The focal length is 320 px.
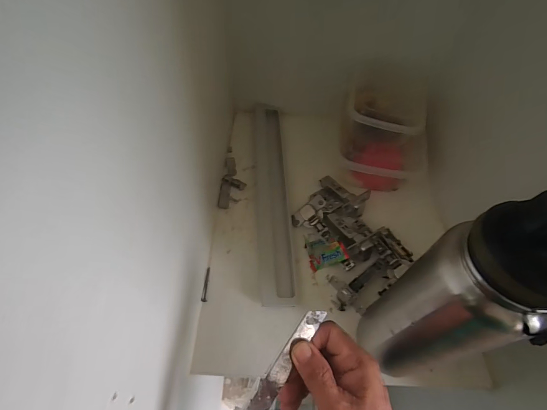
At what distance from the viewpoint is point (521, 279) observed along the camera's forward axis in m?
0.182

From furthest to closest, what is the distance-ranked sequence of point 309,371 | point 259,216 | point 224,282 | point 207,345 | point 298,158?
point 298,158, point 259,216, point 224,282, point 207,345, point 309,371

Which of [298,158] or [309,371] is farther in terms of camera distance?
[298,158]

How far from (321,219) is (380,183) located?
0.443 ft

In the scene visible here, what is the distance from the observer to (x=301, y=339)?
0.262m

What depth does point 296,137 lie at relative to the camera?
59.4cm

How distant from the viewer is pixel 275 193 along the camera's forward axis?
19.97 inches

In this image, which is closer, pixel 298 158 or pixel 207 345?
pixel 207 345

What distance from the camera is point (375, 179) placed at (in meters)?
0.532

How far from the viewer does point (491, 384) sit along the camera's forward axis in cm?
38.1

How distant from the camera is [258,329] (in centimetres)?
41.3

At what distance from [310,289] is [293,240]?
74mm

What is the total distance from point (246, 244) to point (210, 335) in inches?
5.45

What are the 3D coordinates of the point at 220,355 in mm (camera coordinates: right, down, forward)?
(-65, 185, 389)

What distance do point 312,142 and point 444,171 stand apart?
22.5 cm

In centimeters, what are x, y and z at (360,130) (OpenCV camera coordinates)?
(13.1, -11.3, 48.2)

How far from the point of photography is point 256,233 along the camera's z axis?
488 mm

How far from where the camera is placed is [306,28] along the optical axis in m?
0.549

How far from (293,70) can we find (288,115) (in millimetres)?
84

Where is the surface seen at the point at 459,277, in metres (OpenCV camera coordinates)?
(0.126, 0.049, 0.216)

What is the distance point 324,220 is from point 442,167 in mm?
212

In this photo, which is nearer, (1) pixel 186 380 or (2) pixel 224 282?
(1) pixel 186 380

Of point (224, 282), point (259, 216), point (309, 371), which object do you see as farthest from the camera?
point (259, 216)
